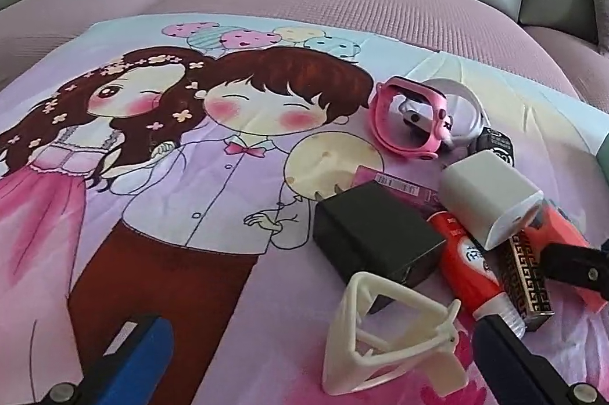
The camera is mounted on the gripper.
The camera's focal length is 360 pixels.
Pretend the robot grabs the white charger seen at (489, 194) and brings it to the black charger seen at (373, 232). Does the gripper carry it left or right in the frame?
=> left
In relation to the red tube, is the black charger seen at (373, 232) right or left in the image?
=> left
The gripper's maximum opening is 9 centimetres. Is the black charger seen at (373, 232) too wide to go between the fingers? Answer yes or no.
=> no
in the photo, does the white charger seen at (489, 194) have to go down or up to get to the red tube?
=> down
